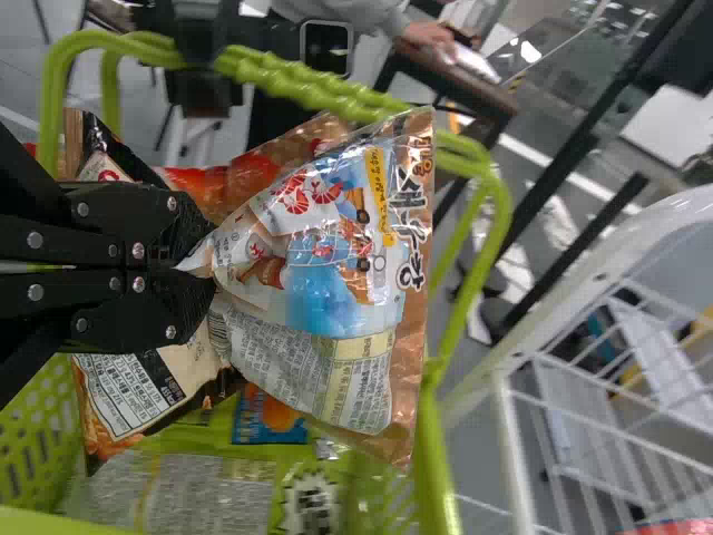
> depth check: the point at (657, 69) beyond the point at (568, 294)? (yes/no)
yes
> Which of the point at (588, 278) and the point at (109, 300) is at the front, depth-wise?
the point at (109, 300)
> farther from camera: the point at (284, 35) or the point at (69, 299)?
the point at (284, 35)
> What's the distance to the point at (188, 221) from the camera position, in cm?
around 17.1 centimetres
